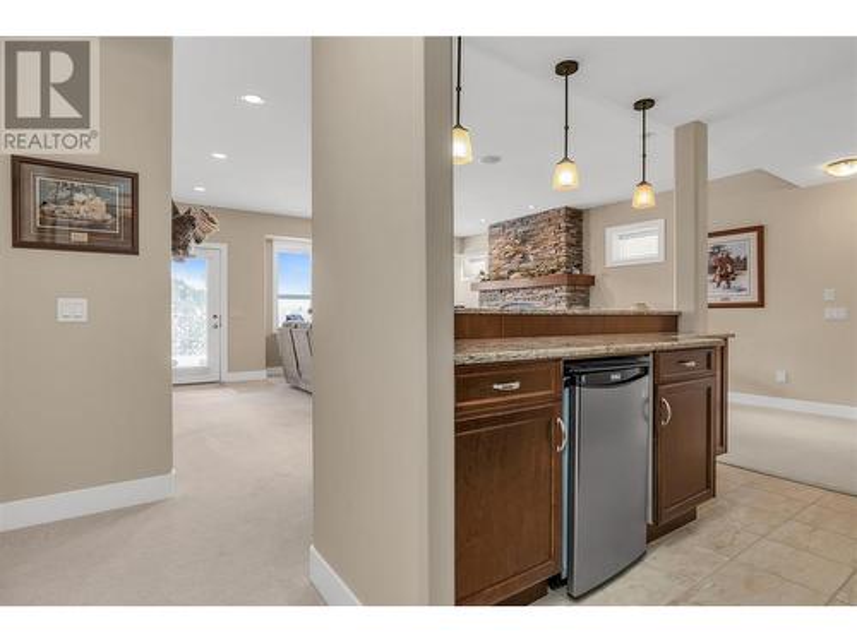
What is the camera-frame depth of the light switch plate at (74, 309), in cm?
227.7
